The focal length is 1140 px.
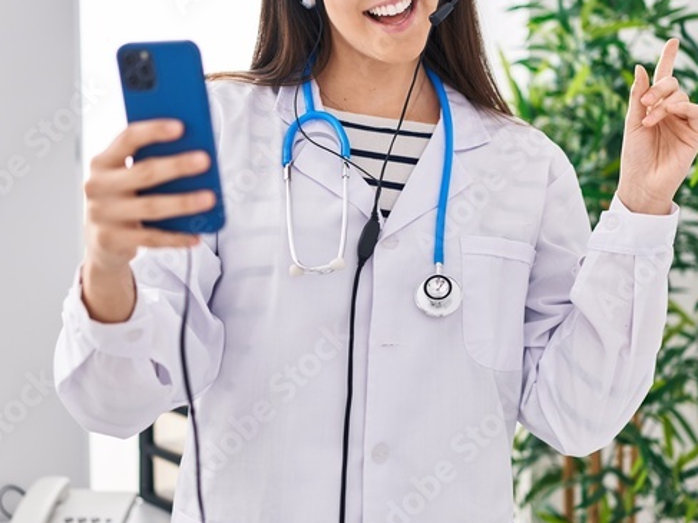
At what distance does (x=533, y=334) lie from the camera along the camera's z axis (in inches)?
50.2

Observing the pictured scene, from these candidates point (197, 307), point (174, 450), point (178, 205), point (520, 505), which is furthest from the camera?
point (520, 505)

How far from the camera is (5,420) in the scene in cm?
213

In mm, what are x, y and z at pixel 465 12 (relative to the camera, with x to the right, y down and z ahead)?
(139, -300, 1358)

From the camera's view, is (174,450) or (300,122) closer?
(300,122)

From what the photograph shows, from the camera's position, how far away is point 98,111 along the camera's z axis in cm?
227

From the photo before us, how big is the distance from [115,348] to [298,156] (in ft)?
1.10

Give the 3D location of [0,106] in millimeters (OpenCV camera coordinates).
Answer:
(-640, -284, 2072)

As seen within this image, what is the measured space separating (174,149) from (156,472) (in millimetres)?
1277

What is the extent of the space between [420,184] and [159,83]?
40 cm

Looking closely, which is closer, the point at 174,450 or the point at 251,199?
the point at 251,199

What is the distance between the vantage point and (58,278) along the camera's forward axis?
2.16 m

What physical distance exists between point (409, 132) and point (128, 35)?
120 centimetres

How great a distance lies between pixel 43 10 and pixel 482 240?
1205mm

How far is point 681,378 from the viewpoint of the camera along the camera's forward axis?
2.33 m

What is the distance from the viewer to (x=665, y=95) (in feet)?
3.81

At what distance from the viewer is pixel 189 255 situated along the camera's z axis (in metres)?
1.16

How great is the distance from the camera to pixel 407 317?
47.6 inches

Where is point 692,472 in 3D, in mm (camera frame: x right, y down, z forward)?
(722, 441, 2413)

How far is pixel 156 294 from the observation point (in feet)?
3.68

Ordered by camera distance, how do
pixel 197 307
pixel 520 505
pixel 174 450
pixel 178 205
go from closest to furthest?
pixel 178 205
pixel 197 307
pixel 174 450
pixel 520 505

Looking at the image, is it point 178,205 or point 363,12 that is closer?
point 178,205

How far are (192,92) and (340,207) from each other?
1.07 ft
